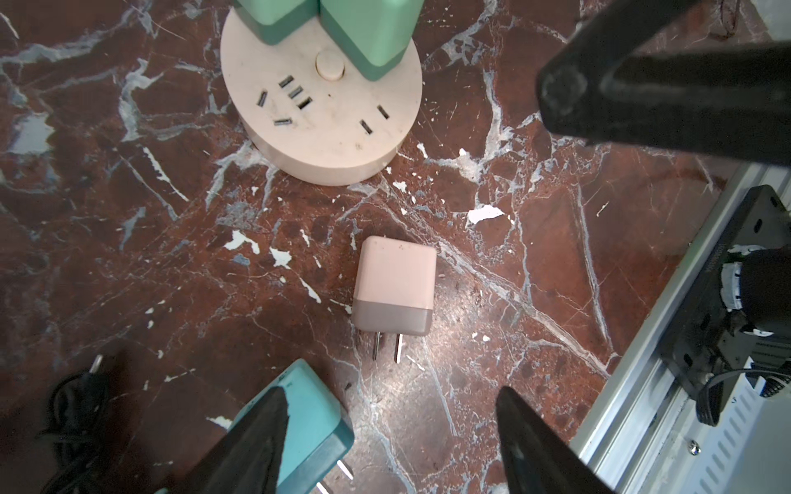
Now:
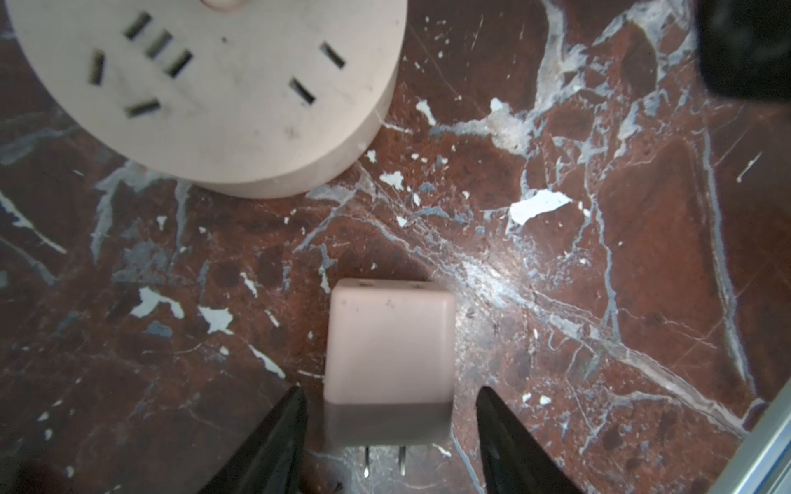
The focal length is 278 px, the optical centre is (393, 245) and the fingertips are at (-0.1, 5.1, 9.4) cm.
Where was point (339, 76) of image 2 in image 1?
[385, 122]
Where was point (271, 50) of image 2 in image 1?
[352, 104]
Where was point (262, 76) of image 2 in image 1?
[346, 116]
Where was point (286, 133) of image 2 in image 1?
[356, 146]
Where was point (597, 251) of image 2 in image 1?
[518, 246]
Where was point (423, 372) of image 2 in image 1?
[417, 289]
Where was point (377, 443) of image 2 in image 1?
[388, 330]
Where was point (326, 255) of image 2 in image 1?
[356, 226]
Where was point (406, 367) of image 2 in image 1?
[408, 285]
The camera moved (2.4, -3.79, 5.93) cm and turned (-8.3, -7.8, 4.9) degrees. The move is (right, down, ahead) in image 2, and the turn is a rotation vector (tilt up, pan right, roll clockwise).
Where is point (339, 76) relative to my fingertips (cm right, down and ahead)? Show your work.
Same point in image 1: (385, 122)
Lens distortion: small
With the camera's turn undone = (385, 122) rotated by (8.3, 7.8, -4.9) degrees = (411, 69)
Disparity in x = 411 − 339 = 72 px
Pixels from centre = 411 − 393 = 18 px
Depth = (focal length × move right − pixels from centre × move ahead) ÷ disparity = (278 × 2.4 − 18 × 5.93) ÷ 72 = (667.2 − 106.74) ÷ 72 = 560.46 ÷ 72 = 7.8 cm
Right of the camera ≈ -1.5 cm
Down from the camera ≈ -4.4 cm
Offset = (right, down, depth) − fingertips = (-1.5, -4.4, 7.8) − (-0.1, 5.1, 9.4) = (-1.4, -9.5, -1.6) cm
Would the fingertips close on that exact spot? no
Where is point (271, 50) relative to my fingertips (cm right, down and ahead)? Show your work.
Same point in image 1: (352, 104)
Lens distortion: small
With the camera's turn undone = (352, 104) rotated by (8.3, 7.8, -4.9) degrees = (374, 54)
Disparity in x = 374 − 271 = 103 px
Pixels from centre = 374 − 393 = -19 px
Depth = (focal length × move right − pixels from centre × move ahead) ÷ disparity = (278 × 2.4 − (-19) × 5.93) ÷ 103 = (667.2 − (-112.67)) ÷ 103 = 779.87 ÷ 103 = 7.6 cm
Right of the camera ≈ -3.3 cm
Down from the camera ≈ -5.0 cm
Offset = (right, down, depth) − fingertips = (-3.3, -5.0, 7.6) − (-0.1, 5.1, 9.4) = (-3.2, -10.1, -1.8) cm
Would the fingertips close on that exact spot? no
